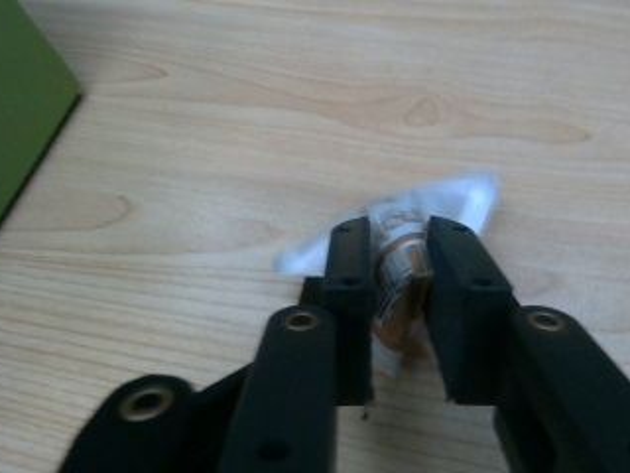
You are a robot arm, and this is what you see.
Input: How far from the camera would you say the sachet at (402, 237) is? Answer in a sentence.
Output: The camera sees the sachet at (402, 237) at a depth of 0.097 m.
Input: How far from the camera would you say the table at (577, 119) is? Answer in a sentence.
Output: The camera sees the table at (577, 119) at a depth of 0.144 m.
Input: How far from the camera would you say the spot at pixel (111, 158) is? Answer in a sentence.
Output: The camera sees the spot at pixel (111, 158) at a depth of 0.159 m.
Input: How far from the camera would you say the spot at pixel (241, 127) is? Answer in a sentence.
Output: The camera sees the spot at pixel (241, 127) at a depth of 0.160 m.
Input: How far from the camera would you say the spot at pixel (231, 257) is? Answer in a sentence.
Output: The camera sees the spot at pixel (231, 257) at a depth of 0.133 m.
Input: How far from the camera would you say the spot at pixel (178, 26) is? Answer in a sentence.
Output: The camera sees the spot at pixel (178, 26) at a depth of 0.195 m.
